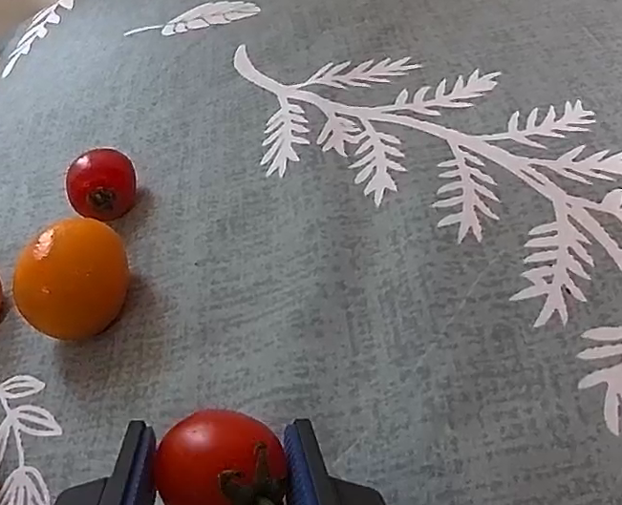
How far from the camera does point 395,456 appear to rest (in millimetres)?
126

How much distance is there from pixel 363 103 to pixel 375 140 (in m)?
0.025

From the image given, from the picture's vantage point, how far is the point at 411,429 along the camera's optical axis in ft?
0.426

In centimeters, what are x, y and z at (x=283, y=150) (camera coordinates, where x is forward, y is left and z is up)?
(21.8, 1.0, 3.8)

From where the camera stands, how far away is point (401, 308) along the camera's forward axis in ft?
0.504

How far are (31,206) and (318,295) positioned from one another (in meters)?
0.162

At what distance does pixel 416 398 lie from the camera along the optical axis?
0.442ft

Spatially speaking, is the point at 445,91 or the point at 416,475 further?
the point at 445,91

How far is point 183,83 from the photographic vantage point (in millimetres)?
282

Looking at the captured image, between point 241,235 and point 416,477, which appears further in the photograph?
point 241,235

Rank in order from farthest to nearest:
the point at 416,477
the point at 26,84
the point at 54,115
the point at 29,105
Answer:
the point at 26,84
the point at 29,105
the point at 54,115
the point at 416,477

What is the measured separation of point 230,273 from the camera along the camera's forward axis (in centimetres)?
18.2

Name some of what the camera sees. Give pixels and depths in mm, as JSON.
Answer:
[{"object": "tomato", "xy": [215, 471], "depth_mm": 104}]

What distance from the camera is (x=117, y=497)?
86 millimetres

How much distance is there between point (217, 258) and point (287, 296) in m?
0.032

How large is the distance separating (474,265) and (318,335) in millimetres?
47

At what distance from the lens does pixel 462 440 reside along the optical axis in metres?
0.124

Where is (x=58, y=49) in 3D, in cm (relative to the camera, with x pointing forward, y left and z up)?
(40.6, 18.9, 16.1)
